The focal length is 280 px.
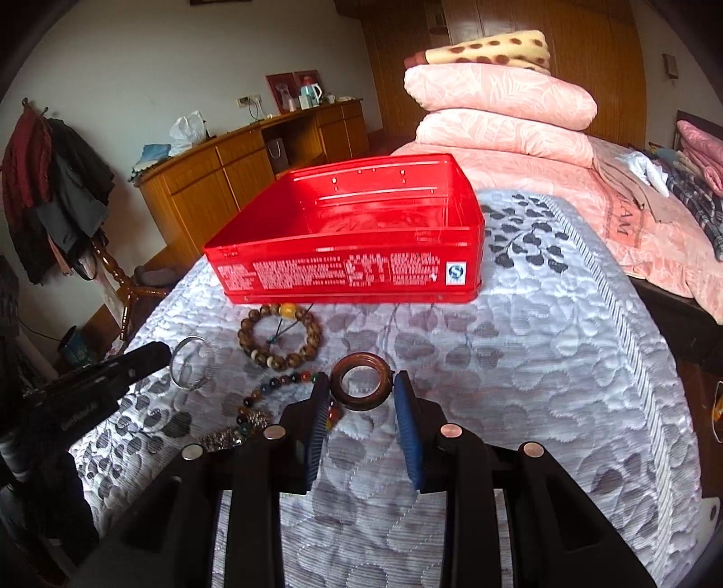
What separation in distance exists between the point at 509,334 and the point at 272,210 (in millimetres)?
318

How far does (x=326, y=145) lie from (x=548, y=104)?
194.7 cm

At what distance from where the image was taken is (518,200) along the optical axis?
1.104 ft

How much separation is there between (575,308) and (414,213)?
237 mm

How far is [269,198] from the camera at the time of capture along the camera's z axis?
0.34m

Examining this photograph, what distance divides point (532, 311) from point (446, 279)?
0.08 m

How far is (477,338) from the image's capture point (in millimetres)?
186

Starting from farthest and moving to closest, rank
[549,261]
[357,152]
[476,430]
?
[357,152], [549,261], [476,430]

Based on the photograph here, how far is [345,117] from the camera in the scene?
2184 millimetres

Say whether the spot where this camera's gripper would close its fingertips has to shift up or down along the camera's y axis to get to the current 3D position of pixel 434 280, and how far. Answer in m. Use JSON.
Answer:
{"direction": "up", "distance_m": 0.058}

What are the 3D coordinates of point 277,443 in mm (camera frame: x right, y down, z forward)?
(-23, 37, 68)

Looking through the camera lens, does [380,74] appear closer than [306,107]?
No

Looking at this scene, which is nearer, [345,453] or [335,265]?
[345,453]

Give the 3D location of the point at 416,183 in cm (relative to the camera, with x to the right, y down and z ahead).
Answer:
(7.8, -17.8, 36.2)

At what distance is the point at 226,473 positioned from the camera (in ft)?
0.19

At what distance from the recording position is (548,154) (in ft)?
2.08

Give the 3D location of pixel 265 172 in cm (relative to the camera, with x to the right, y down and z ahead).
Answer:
(-65.0, -91.9, 163.8)

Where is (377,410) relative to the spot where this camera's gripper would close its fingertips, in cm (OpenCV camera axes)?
(0.9, 2.6, 3.3)

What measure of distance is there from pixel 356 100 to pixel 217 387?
117.34 inches

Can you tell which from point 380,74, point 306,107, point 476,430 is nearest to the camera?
point 476,430

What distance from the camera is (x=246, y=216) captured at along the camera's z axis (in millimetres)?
295

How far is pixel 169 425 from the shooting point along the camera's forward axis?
16.8 cm

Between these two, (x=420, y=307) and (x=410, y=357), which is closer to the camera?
(x=410, y=357)

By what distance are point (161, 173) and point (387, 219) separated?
1.43 meters

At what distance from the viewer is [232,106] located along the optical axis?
1.62 metres

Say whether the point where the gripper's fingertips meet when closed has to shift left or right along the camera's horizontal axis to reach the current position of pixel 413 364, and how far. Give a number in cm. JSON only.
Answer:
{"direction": "right", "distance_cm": 3.3}

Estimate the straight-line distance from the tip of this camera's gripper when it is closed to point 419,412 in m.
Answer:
0.05
